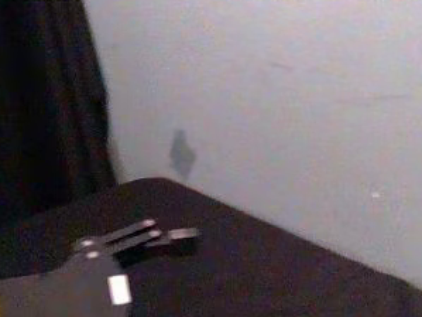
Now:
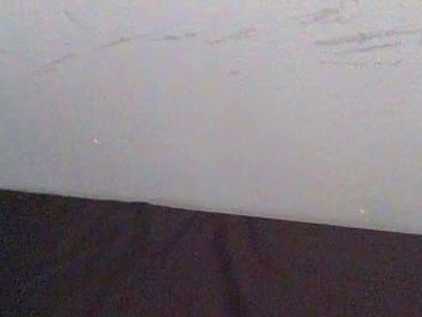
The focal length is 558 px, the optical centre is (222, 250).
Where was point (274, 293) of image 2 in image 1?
out of view
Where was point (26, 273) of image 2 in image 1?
[253, 311]
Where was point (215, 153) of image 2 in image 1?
out of view
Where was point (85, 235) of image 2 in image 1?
[327, 292]
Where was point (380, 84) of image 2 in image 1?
out of view
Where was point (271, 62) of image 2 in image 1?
out of view
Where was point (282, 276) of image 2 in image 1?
out of view
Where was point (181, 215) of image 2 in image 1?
out of view
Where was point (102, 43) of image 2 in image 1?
out of view
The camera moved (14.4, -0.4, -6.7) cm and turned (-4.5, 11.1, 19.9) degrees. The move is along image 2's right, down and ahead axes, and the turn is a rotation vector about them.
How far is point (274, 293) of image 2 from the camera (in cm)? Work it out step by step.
In image 1: out of view, so can't triangulate
Depth by eye: about 43.3 cm
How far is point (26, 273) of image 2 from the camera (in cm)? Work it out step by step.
In image 1: (253, 311)
Lens distortion: small
Corrected for the turn = (253, 311) rotated by (4.5, -11.1, -19.9) degrees = (158, 272)
Shift in x = 158 - 26 = 132 px
Pixels from centre = 158 - 222 = -64 px
Depth = (focal length * move right - pixels from centre * move ahead) / shift = (558 * 14.4 - (-64) * (-6.7)) / 132 = (8035.2 - 428.8) / 132 = 7606.4 / 132 = 57.6 cm
